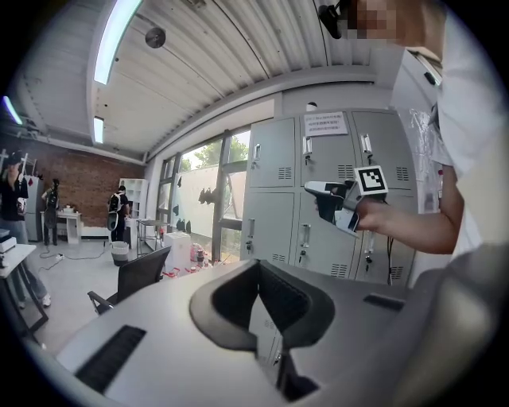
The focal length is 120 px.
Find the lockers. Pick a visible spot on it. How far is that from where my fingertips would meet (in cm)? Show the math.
Where the fingertips would meet: at (264, 257), depth ≈ 11.0 cm
Lockers: at (274, 199), depth ≈ 60.9 cm
Forward = object depth − fingertip depth = 60.9 − 11.0 = 49.9 cm
Right of the fingertips ≈ 8.8 cm
Down from the fingertips ≈ -6.7 cm
Distance = √(forward² + right² + down²) = √(49.9² + 8.8² + (-6.7)²) = 51.1 cm
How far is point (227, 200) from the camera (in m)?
1.737
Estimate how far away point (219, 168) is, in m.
1.770
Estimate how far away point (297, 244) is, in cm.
53.0
